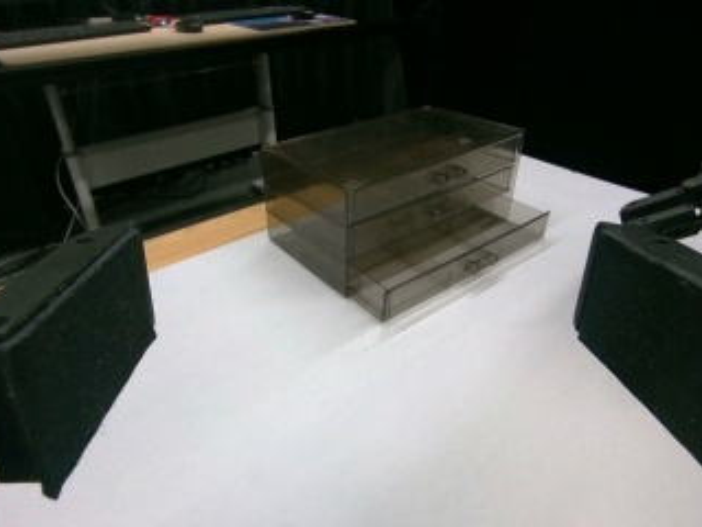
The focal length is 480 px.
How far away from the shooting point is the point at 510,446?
0.981 ft

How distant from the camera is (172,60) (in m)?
1.083

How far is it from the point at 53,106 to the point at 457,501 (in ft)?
5.323

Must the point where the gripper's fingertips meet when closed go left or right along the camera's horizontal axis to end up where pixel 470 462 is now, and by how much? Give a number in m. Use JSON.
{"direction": "right", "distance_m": 0.066}

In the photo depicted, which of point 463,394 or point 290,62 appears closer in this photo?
point 463,394

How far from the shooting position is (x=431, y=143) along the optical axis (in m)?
0.520

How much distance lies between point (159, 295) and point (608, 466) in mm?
372

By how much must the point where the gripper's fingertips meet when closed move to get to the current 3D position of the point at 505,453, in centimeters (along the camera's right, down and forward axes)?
(8.9, 11.4, 18.3)

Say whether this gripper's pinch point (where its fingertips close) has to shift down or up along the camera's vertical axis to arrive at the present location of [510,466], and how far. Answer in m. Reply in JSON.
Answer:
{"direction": "down", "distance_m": 0.119}

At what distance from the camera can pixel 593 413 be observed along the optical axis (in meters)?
0.320

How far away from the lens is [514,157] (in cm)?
49.5

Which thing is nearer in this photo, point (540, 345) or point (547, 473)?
point (547, 473)

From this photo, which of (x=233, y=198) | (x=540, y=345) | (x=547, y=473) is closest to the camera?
(x=547, y=473)

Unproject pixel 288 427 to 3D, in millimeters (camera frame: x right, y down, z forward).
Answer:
(-41, 107, 310)

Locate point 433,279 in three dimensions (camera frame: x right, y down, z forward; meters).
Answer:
(0.070, 0.014, 0.412)

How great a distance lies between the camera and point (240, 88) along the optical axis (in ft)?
6.923

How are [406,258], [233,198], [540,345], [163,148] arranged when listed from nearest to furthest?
1. [540,345]
2. [406,258]
3. [163,148]
4. [233,198]

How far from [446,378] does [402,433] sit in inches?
2.36

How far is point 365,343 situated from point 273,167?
190 mm

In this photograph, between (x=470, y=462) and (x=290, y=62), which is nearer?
(x=470, y=462)

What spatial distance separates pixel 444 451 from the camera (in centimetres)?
29.5

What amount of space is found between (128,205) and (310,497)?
212.1 cm

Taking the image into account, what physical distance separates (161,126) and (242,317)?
1.797 meters

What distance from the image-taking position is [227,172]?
240.5cm

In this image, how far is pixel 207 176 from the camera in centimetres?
236.7

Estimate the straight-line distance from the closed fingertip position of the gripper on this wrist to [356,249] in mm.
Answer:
296

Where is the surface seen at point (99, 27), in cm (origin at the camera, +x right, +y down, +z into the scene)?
(-71.4, -67.0, 131.4)
